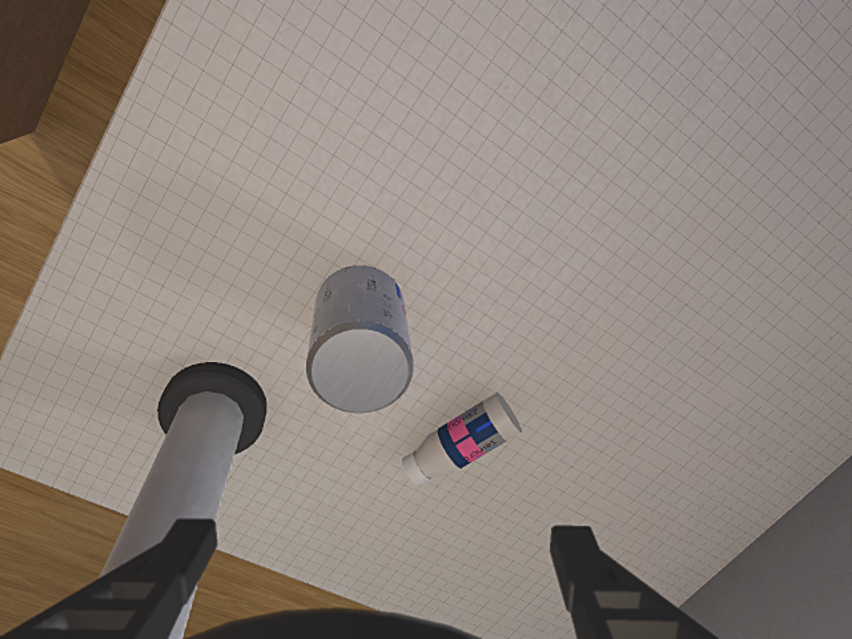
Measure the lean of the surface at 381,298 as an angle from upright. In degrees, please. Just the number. 0
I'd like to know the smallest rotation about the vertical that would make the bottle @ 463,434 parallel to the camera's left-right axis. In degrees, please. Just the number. 34
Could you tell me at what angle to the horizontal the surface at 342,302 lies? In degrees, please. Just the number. 90
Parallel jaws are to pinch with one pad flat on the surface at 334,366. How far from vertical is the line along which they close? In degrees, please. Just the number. 0
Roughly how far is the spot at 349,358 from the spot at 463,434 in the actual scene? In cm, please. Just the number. 17.4
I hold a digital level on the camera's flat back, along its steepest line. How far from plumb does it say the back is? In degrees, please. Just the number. 63
